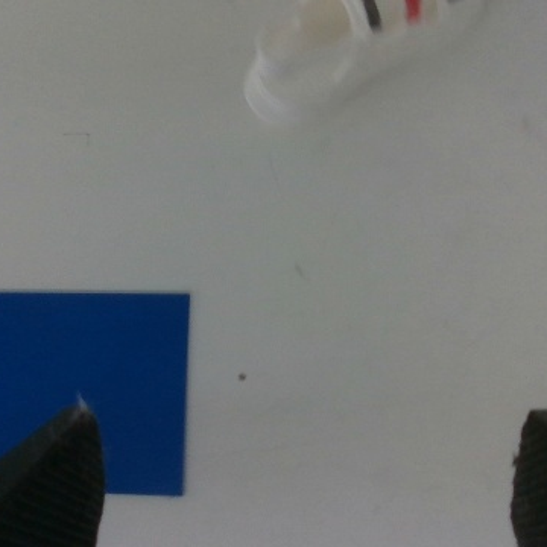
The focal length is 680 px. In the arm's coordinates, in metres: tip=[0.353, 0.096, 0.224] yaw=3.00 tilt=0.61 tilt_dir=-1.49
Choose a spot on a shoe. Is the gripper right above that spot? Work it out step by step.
Shoe: pixel (354, 47)
Going straight down, the gripper lands at: (353, 453)
Gap right in the picture: about 0.006 m
Gap up in the picture: about 0.205 m
Picture right, in the arm's axes = (cos(yaw), sin(yaw)) = (cos(3.00), sin(3.00)) = (-0.990, 0.141)
Picture up, in the arm's axes = (-sin(yaw), cos(yaw)) = (-0.141, -0.990)
Move = gap right * picture right + gap up * picture up = 0.006 * (-0.990, 0.141) + 0.205 * (-0.141, -0.990) = (-0.035, -0.202) m
Target = tip + move = (0.353, 0.096) + (-0.035, -0.202) = (0.318, -0.106) m
Length of the move = sqrt((-0.035)^2 + (-0.202)^2) = 0.205 m
Lined up (within 0.02 m)? 0.205 >= 0.02, so no
